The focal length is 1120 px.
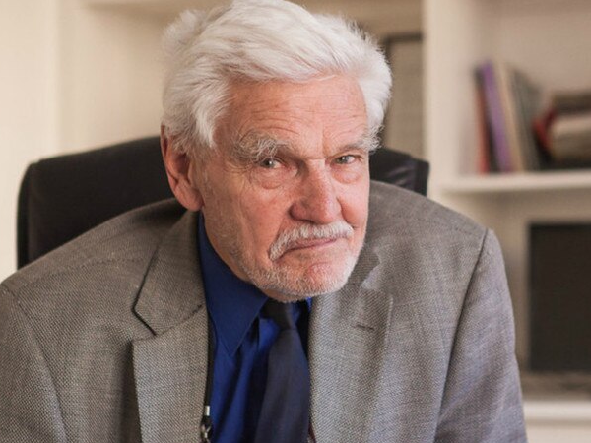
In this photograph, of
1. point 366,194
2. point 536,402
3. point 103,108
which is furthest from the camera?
point 103,108

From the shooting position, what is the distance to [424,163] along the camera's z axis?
167 cm

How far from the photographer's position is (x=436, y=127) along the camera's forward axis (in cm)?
255

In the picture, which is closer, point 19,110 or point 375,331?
point 375,331

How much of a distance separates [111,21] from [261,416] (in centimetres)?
180

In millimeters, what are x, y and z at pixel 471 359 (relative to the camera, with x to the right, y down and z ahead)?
(230, 181, 1473)

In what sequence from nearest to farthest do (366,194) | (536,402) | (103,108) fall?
(366,194) → (536,402) → (103,108)

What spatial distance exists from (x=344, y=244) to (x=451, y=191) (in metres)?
1.24

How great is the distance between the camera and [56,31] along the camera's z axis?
2.80 m

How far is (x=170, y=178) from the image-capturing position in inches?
59.3

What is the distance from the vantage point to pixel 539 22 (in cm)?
282

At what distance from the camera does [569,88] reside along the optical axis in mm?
2767

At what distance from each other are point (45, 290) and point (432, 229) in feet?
1.72

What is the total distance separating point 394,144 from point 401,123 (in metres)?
0.05

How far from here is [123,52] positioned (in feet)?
9.81

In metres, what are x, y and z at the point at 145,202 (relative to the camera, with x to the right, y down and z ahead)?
(-0.22, -0.03, 1.66)

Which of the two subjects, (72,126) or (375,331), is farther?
(72,126)

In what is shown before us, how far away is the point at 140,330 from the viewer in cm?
142

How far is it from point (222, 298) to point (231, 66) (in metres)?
0.31

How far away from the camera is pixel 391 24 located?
2.82m

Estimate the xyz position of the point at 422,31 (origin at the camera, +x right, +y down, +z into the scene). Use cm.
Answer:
(31, -47, 279)

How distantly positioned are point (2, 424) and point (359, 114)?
576mm

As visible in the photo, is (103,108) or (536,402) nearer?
(536,402)
